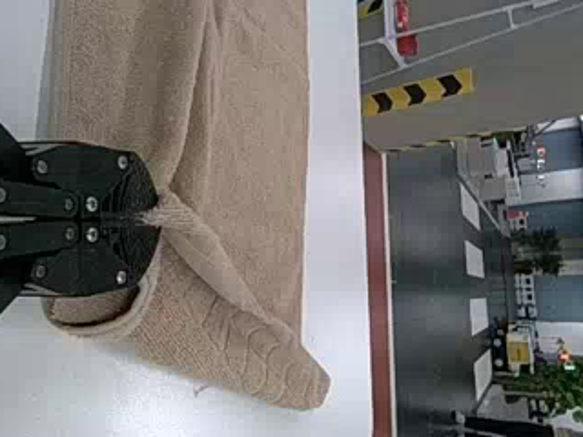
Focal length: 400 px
How much more remote from the camera is the surface at (279, 330) than the surface at (173, 119)? (in metres)
around 0.08 m
hey which is further back, the surface at (503, 108) or the towel @ (257, 117)
the surface at (503, 108)
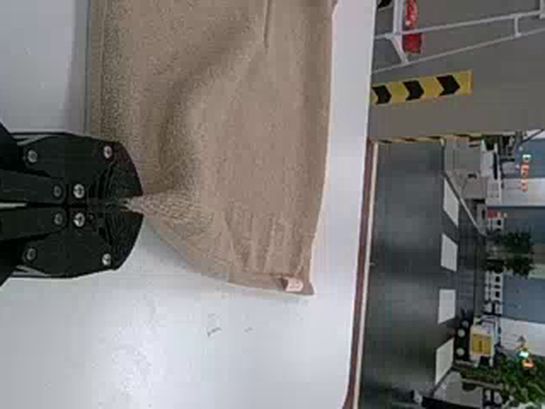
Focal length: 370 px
How much more remote from the camera is the surface at (525, 201) than the surface at (438, 17)? (in metres)
around 10.71 m
hey which is further back, the surface at (346, 86) or the surface at (99, 63)
the surface at (346, 86)
